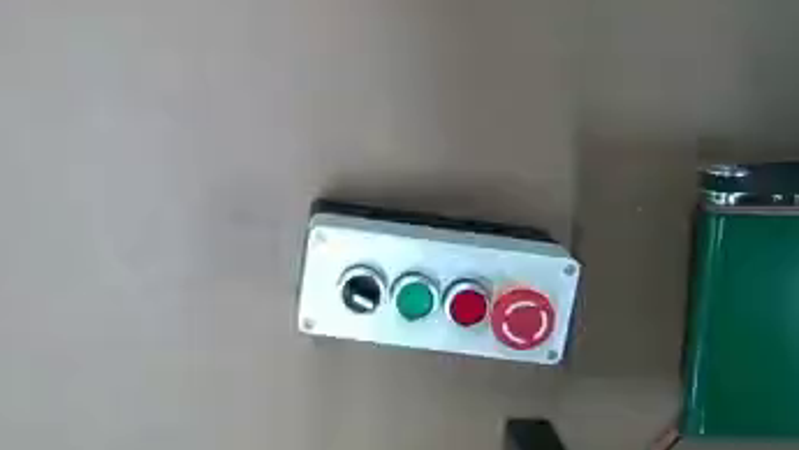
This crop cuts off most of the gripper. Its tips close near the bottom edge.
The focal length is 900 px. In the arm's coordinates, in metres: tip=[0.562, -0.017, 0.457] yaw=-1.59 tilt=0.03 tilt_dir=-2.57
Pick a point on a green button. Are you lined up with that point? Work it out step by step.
Green button: at (415, 300)
Going straight down, the gripper lands at: (279, 110)
Gap right in the image ~ 0.083 m
Gap up in the image ~ -0.108 m
Image right, in the arm's axes = (cos(yaw), sin(yaw)) = (cos(-1.59), sin(-1.59)) = (-0.019, -1.000)
Image up, in the arm's axes = (-sin(yaw), cos(yaw)) = (1.000, -0.019)
Move = gap right * image right + gap up * image up = 0.083 * (-0.019, -1.000) + (-0.108) * (1.000, -0.019) = (-0.110, -0.081) m
New position = tip + move = (0.562, -0.017) + (-0.110, -0.081) = (0.452, -0.098) m
Distance to move = sqrt((-0.110)**2 + (-0.081)**2) = 0.137 m
Lined up (within 0.02 m)? 0.137 >= 0.02, so no
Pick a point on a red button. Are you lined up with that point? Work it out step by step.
Red button: at (524, 318)
Going straight down, the gripper lands at: (279, 110)
Gap right in the image ~ 0.148 m
Gap up in the image ~ -0.119 m
Image right, in the arm's axes = (cos(yaw), sin(yaw)) = (cos(-1.59), sin(-1.59)) = (-0.019, -1.000)
Image up, in the arm's axes = (-sin(yaw), cos(yaw)) = (1.000, -0.019)
Move = gap right * image right + gap up * image up = 0.148 * (-0.019, -1.000) + (-0.119) * (1.000, -0.019) = (-0.122, -0.146) m
New position = tip + move = (0.562, -0.017) + (-0.122, -0.146) = (0.440, -0.163) m
Distance to move = sqrt((-0.122)**2 + (-0.146)**2) = 0.190 m
Lined up (within 0.02 m)? 0.190 >= 0.02, so no
